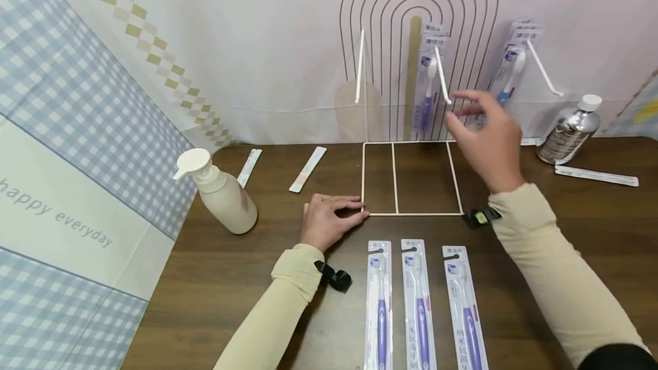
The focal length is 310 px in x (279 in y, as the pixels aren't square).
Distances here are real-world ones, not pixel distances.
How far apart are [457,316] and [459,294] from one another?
1.46 inches

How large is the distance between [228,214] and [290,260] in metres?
0.15

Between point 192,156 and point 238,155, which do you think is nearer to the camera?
point 192,156

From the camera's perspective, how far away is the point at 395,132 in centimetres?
69.2

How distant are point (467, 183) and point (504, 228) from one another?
252mm

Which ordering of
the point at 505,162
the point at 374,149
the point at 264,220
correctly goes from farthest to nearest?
the point at 374,149 > the point at 264,220 > the point at 505,162

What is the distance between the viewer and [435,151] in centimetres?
68.4

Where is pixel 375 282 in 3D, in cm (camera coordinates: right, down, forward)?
(7.9, 18.2, 52.3)

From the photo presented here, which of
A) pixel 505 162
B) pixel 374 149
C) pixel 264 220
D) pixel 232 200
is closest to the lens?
pixel 505 162

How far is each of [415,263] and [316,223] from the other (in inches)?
7.36

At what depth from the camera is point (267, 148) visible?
2.512 ft

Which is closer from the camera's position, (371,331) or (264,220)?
(371,331)

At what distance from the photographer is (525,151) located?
631 millimetres

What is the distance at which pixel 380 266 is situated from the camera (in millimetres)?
536

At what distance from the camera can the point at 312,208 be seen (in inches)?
22.66

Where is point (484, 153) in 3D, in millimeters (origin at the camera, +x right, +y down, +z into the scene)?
(201, -45, 387)

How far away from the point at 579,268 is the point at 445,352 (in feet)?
0.76

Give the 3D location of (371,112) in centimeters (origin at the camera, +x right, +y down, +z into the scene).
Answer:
(8.9, -16.9, 64.8)

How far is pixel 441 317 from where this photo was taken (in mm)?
475

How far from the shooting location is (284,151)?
74.9 centimetres

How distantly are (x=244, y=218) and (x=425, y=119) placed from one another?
39.3 cm

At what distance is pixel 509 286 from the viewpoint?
0.48 meters

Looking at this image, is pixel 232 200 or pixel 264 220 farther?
pixel 264 220
